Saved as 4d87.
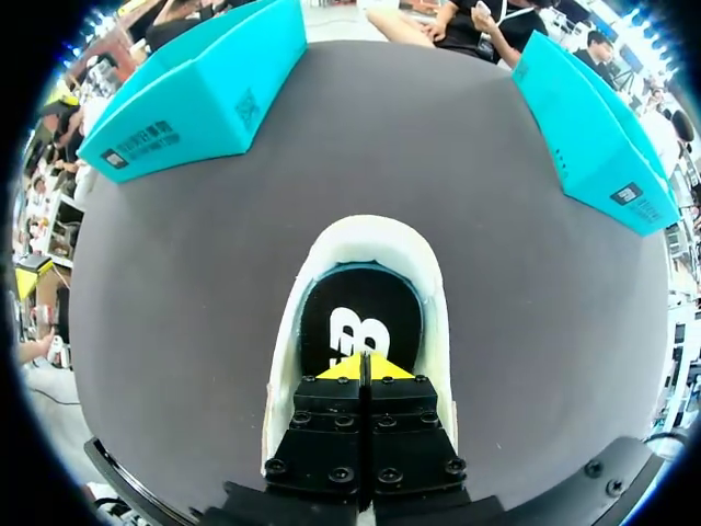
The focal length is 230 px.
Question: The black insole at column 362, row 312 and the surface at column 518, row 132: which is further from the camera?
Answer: The surface at column 518, row 132.

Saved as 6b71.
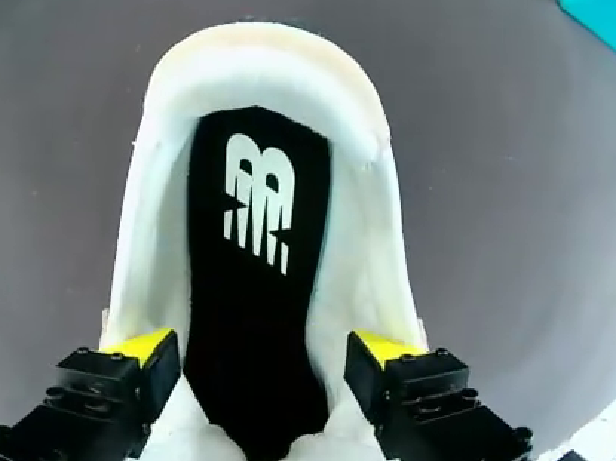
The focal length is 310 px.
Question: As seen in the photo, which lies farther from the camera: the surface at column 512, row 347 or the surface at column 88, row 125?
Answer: The surface at column 512, row 347.

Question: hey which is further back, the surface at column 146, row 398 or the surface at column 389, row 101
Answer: The surface at column 389, row 101.

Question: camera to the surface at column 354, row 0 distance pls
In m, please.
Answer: 0.144m.

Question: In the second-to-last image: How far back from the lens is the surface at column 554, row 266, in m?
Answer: 0.197m.

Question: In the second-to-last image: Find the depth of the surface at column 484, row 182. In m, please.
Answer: 0.215m.

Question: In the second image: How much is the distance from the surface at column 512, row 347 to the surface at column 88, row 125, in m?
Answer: 0.373m.

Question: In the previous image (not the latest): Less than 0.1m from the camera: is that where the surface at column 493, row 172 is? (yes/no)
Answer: No.

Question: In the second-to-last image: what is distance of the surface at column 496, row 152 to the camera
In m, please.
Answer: 0.224m.

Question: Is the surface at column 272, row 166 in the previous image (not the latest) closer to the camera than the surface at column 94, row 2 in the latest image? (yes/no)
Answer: No.

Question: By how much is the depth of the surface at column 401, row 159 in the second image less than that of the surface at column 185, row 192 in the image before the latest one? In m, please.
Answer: 0.039m.

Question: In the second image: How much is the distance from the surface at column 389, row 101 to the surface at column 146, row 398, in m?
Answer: 0.177m.

